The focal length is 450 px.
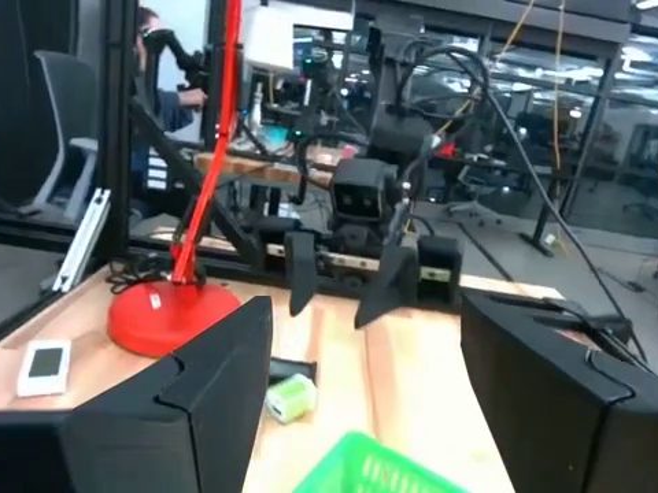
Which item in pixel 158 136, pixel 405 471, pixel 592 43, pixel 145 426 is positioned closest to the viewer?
pixel 145 426

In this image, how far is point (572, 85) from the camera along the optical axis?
171.62 inches

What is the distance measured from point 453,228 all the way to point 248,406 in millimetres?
4439

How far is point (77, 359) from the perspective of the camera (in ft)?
1.424

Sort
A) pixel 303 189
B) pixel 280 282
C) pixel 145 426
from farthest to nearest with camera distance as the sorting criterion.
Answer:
1. pixel 303 189
2. pixel 280 282
3. pixel 145 426

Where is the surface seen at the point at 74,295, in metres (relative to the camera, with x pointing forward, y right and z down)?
(0.547, -0.310, 0.059)

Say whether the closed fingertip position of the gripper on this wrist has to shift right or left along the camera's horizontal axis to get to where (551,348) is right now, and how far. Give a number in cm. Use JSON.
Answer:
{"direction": "right", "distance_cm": 2.6}

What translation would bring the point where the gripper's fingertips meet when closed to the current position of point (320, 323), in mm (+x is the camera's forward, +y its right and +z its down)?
(470, -23, 82)

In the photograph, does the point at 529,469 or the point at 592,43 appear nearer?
the point at 529,469

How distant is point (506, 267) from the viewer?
341.3 centimetres

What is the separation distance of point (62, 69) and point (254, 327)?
80.74 inches

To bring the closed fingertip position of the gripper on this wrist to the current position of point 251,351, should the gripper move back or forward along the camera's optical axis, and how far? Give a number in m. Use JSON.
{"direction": "back", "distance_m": 0.022}

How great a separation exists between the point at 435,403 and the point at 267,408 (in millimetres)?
172

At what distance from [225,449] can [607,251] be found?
17.266 ft

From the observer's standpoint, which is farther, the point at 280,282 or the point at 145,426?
the point at 280,282

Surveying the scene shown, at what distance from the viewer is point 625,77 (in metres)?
4.402

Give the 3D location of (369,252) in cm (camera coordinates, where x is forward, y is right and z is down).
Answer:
(39.2, 3.5, 0.5)

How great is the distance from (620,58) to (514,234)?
1.973 m

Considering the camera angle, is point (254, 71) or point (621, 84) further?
point (621, 84)

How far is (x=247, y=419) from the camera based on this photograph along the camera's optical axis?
0.281 feet

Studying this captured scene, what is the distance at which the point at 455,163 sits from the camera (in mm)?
4586

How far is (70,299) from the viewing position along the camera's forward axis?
53.6 centimetres

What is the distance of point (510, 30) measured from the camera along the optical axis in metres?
4.205

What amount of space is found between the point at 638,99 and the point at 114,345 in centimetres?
543.3

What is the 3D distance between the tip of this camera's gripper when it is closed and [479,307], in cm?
2.5

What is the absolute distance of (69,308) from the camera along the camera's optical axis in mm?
516

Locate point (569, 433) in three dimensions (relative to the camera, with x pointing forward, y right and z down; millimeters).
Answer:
(66, 36, 28)
